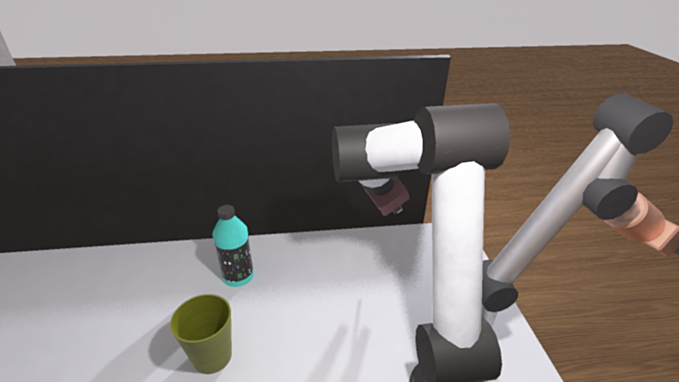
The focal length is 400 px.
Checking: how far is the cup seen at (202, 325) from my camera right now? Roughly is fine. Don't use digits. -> Sixty-eight centimetres
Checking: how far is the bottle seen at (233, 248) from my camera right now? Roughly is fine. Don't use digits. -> Seventy-five centimetres
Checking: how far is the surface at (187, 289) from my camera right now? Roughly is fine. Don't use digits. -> Eighty centimetres
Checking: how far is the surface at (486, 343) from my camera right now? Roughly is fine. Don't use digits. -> Fifty-two centimetres
